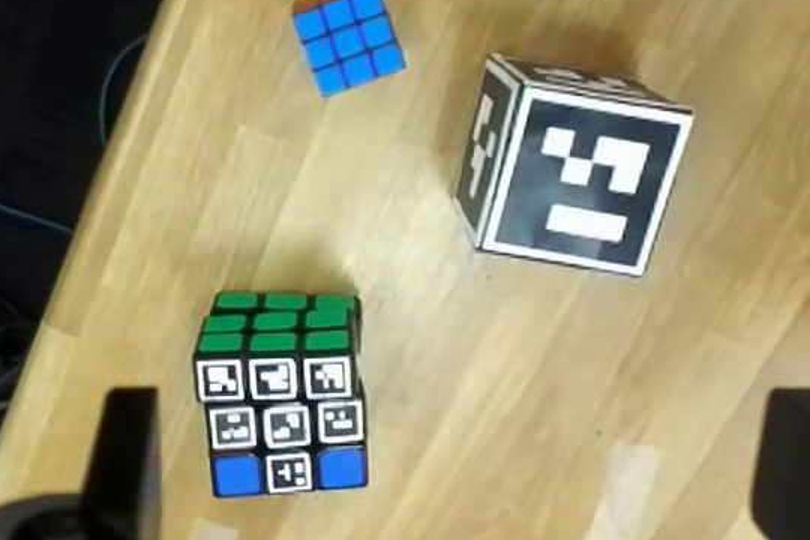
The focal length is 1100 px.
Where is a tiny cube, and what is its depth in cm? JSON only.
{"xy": [341, 21], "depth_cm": 35.5}
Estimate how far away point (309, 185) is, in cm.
40.7
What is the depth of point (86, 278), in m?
0.425
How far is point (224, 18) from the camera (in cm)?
38.4
